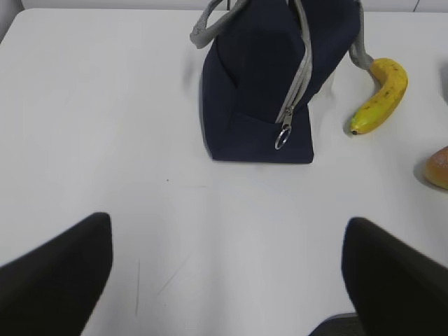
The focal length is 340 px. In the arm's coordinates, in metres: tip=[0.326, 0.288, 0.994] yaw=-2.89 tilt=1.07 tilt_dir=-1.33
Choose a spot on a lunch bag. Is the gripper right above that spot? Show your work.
Lunch bag: at (269, 78)
Spot straight below the gripper: below the image
Gap right in the image ≈ 0.048 m
Gap up in the image ≈ 0.246 m
Image right, in the arm's axes = (cos(yaw), sin(yaw)) = (cos(-2.89), sin(-2.89)) = (-0.969, -0.249)
Image up, in the arm's axes = (-sin(yaw), cos(yaw)) = (0.249, -0.969)
Move = gap right × image right + gap up × image up = 0.048 × (-0.969, -0.249) + 0.246 × (0.249, -0.969) = (0.015, -0.250) m
New position = tip + move = (0.326, 0.288) + (0.015, -0.250) = (0.341, 0.038) m
Distance to move = √(0.015² + (-0.250)²) = 0.250 m
Lined up (within 0.02 m)? 0.250 ≥ 0.02, so no
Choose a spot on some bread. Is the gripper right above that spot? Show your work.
Bread: at (437, 167)
Spot straight below the gripper: below the image
Gap right in the image ≈ 0.273 m
Gap up in the image ≈ 0.221 m
Image right, in the arm's axes = (cos(yaw), sin(yaw)) = (cos(-2.89), sin(-2.89)) = (-0.969, -0.249)
Image up, in the arm's axes = (-sin(yaw), cos(yaw)) = (0.249, -0.969)
Move = gap right × image right + gap up × image up = 0.273 × (-0.969, -0.249) + 0.221 × (0.249, -0.969) = (-0.210, -0.282) m
New position = tip + move = (0.326, 0.288) + (-0.210, -0.282) = (0.116, 0.006) m
Distance to move = √((-0.210)² + (-0.282)²) = 0.352 m
Lined up (within 0.02 m)? 0.352 ≥ 0.02, so no
